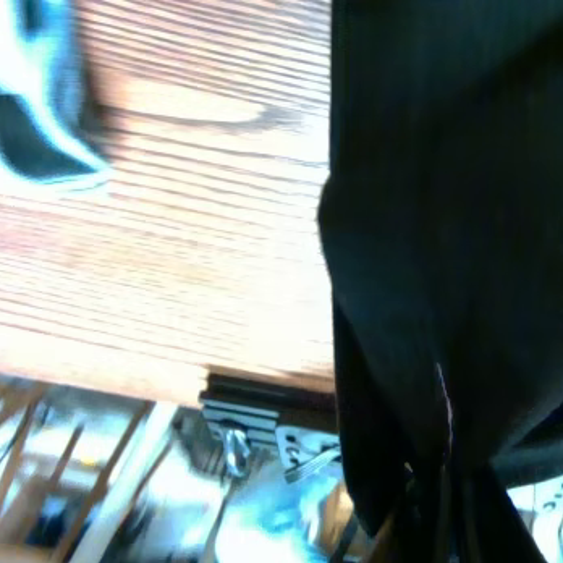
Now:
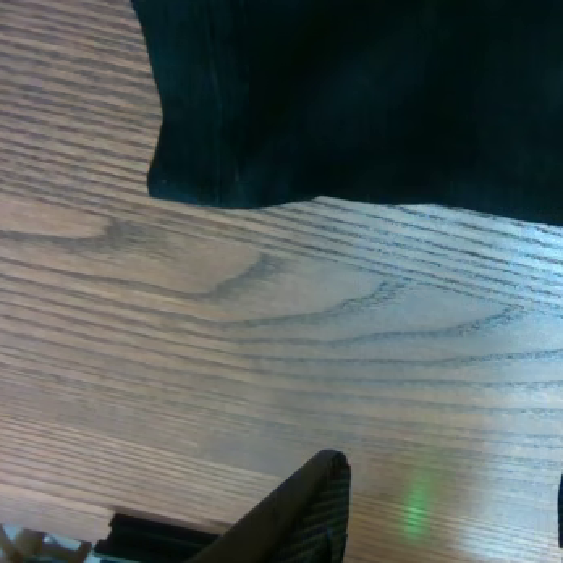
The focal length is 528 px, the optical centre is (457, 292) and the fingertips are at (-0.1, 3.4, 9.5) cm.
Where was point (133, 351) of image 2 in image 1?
[259, 215]
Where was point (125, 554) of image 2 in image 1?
[226, 399]
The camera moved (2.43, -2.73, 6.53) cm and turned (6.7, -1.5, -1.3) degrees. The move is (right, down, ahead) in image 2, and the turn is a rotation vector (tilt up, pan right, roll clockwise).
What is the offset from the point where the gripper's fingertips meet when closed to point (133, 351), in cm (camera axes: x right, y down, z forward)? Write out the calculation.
Same point in image 1: (259, 215)
Lens distortion: small
Corrected for the turn = (259, 215) rotated by (-6.7, 1.5, 1.3) degrees = (278, 273)
Disparity in x = 278 − 133 = 145 px
Pixels from centre = 278 − 457 = -179 px
Depth = (focal length × move right − pixels from centre × move ahead) ÷ disparity = (528 × 2.43 − (-179) × 6.53) ÷ 145 = (1283.04 − (-1168.87)) ÷ 145 = 2451.91 ÷ 145 = 16.9 cm
Right of the camera = (x − centre x) × depth ÷ focal length = (133 − 457) × 16.9 ÷ 528 = -10.4 cm
Down from the camera = (y − centre y) × depth ÷ focal length = (351 − 292) × 16.9 ÷ 528 = 1.9 cm
Offset = (right, down, depth) − fingertips = (-10.4, 1.9, 16.9) − (-0.1, 3.4, 9.5) = (-10.3, -1.5, 7.4) cm
Would the fingertips close on that exact spot? no
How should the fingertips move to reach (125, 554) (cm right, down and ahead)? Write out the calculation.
Same point in image 1: (226, 399)
Lens distortion: small
Corrected for the turn = (226, 399) rotated by (-6.7, 1.5, 1.3) degrees = (232, 458)
Disparity in x = 232 − 125 = 107 px
Pixels from centre = 232 − 457 = -225 px
Depth = (focal length × move right − pixels from centre × move ahead) ÷ disparity = (528 × 2.43 − (-225) × 6.53) ÷ 107 = (1283.04 − (-1469.25)) ÷ 107 = 2752.29 ÷ 107 = 25.7 cm
Right of the camera ≈ -16.4 cm
Down from the camera ≈ 12.9 cm
Offset = (right, down, depth) − fingertips = (-16.4, 12.9, 25.7) − (-0.1, 3.4, 9.5) = (-16.3, 9.5, 16.2) cm
Would the fingertips close on that exact spot? no
